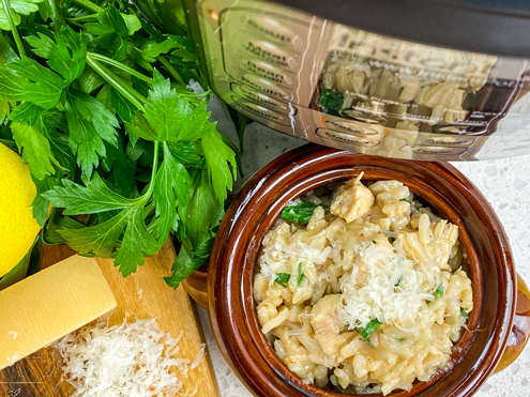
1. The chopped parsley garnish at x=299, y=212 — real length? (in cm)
~1.8 cm
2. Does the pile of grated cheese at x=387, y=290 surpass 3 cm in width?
yes
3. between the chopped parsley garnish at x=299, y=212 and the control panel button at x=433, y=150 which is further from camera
the chopped parsley garnish
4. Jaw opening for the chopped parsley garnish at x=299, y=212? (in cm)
~1.0 cm
